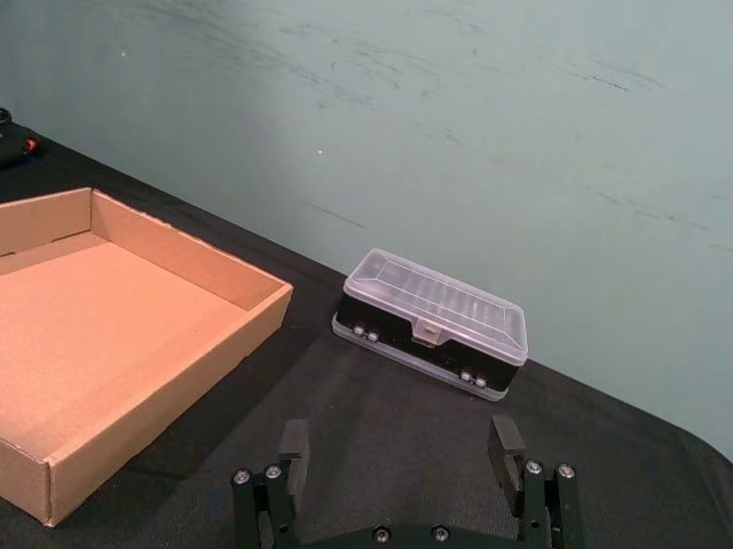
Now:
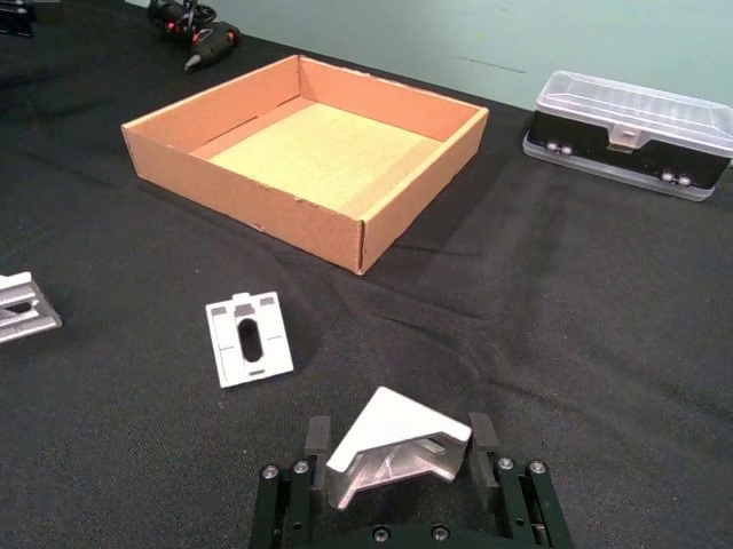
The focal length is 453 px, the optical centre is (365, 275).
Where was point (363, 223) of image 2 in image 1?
[49, 467]
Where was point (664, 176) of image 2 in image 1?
[463, 375]
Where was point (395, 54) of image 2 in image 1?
[243, 187]
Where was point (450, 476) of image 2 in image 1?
out of view
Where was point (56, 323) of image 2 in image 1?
out of view
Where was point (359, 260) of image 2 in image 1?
[47, 509]
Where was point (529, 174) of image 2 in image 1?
[331, 360]
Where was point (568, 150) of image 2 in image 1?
[374, 336]
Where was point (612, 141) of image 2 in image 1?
[415, 334]
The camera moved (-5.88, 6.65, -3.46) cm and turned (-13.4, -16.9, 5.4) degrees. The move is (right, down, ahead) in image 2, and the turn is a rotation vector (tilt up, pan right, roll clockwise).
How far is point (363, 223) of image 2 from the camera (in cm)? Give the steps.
In image 1: (49, 467)
Lens distortion: small
Corrected for the turn = (49, 467) rotated by (13.4, 16.9, -5.4) degrees = (242, 352)
Shift in y = 352 - 223 = 129 px
Pixels from centre = 352 - 275 = 77 px
Depth = (focal length × move down - pixels from centre × move ahead) / shift = (453 × 6.65 - 77 × (-3.46)) / 129 = (3012.45 - (-266.42)) / 129 = 3278.87 / 129 = 25.4 cm
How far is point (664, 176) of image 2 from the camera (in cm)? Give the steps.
In image 1: (463, 375)
Lens distortion: small
Corrected for the turn = (463, 375) rotated by (13.4, 16.9, -5.4) degrees = (618, 255)
Shift in y = 255 - 176 = 79 px
Pixels from centre = 255 - 275 = -20 px
Depth = (focal length × move down - pixels from centre × move ahead) / shift = (453 × 6.65 - (-20) × (-3.46)) / 79 = (3012.45 - 69.2) / 79 = 2943.25 / 79 = 37.3 cm
